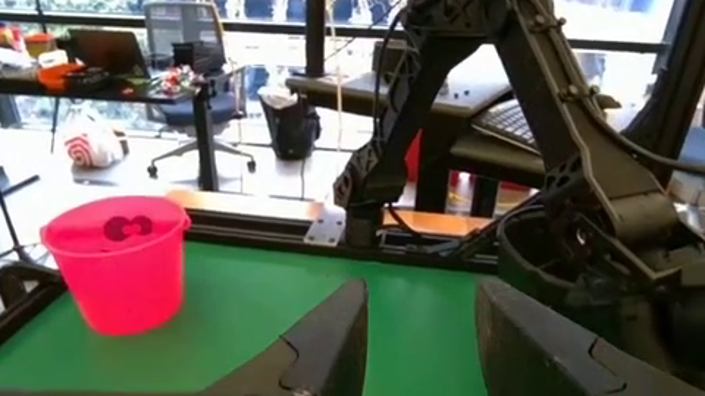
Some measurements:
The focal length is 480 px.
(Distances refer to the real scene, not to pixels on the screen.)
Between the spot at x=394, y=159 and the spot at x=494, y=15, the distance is 0.25 m.
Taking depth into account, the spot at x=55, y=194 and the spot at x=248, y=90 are 1.42 m apart.
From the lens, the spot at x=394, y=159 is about 0.61 m away.
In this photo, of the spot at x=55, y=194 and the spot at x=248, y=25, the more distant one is the spot at x=248, y=25.
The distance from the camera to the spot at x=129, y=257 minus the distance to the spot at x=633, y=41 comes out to -2.70 m.
